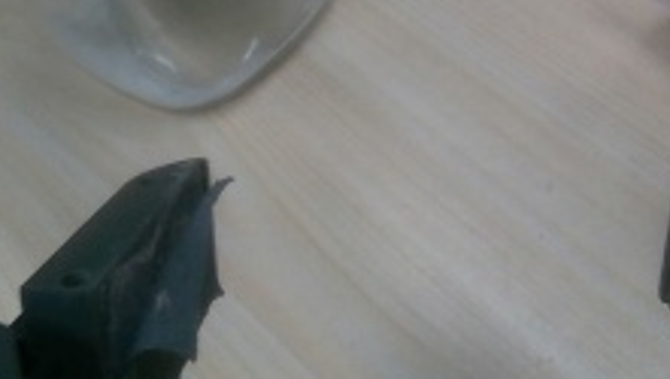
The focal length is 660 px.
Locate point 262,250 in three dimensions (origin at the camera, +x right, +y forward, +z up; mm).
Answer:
(-17, 155, -14)

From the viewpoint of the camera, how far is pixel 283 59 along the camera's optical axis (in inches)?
7.24

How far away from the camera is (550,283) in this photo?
0.14 meters

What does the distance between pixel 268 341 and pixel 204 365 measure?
0.046 feet

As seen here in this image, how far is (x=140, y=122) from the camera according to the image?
6.99 inches

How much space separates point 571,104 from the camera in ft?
0.55

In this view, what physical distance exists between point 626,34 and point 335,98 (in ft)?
0.27

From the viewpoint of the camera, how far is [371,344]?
14.2cm

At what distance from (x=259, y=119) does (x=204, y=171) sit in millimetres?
78

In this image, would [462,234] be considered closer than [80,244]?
No

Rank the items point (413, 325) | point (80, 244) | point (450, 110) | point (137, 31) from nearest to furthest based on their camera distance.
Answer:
point (80, 244)
point (413, 325)
point (450, 110)
point (137, 31)

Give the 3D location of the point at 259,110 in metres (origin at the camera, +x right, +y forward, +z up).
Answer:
(-0.020, 0.176, 0.021)

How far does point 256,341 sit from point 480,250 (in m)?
0.05

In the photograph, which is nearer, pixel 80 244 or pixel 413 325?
pixel 80 244

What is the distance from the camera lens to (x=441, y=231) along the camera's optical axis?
153 mm

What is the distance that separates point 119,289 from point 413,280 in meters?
0.09

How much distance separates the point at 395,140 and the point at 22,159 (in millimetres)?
97

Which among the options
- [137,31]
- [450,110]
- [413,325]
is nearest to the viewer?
[413,325]

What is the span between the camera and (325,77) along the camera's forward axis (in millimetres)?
179

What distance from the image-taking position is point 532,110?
0.17 meters

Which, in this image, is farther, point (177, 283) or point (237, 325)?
point (237, 325)

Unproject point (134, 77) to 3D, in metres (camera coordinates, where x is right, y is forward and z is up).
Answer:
(-0.055, 0.186, 0.031)

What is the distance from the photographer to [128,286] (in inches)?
2.82
